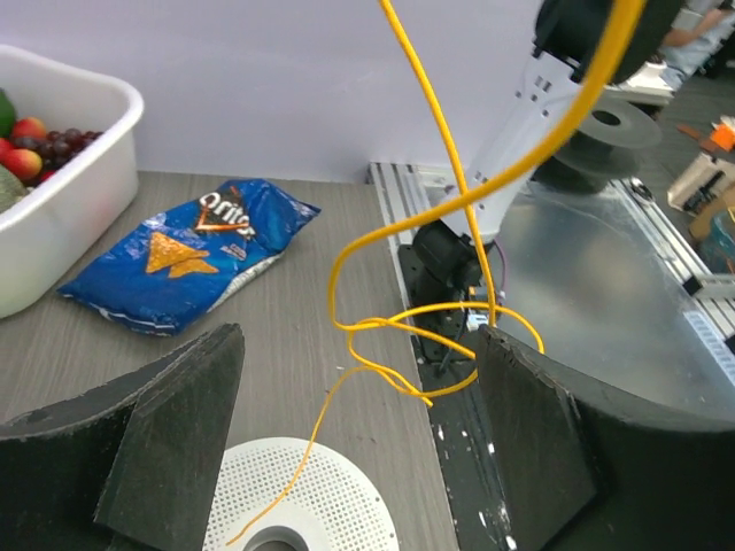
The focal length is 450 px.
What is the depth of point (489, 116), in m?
0.777
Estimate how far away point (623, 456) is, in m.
0.063
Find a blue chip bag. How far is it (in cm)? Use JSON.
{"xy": [182, 263], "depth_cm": 56.2}
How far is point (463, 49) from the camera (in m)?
0.682
